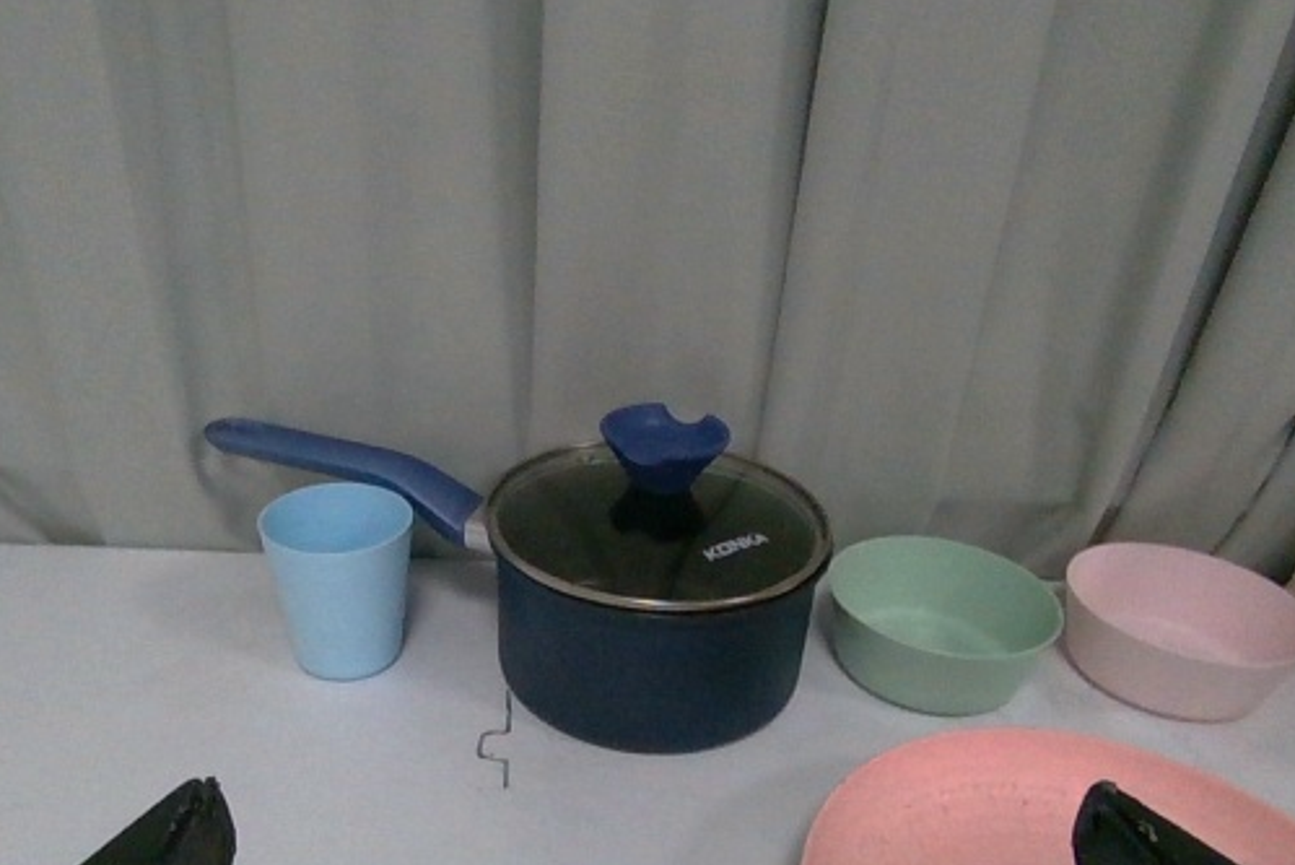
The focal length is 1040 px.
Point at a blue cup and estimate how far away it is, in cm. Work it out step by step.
Pixel: (325, 580)
Opposite edges: (334, 484), (334, 679)
Size in pixels = 679 - 484 = 195 px
Real size ≈ 10.2 cm
Depth = focal length * real size / size in pixels = 1040 * 10.2 / 195 = 54.4 cm
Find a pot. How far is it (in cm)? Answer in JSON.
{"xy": [696, 635], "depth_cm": 45.5}
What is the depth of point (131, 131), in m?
0.486
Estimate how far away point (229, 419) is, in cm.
58.2
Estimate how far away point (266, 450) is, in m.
0.562
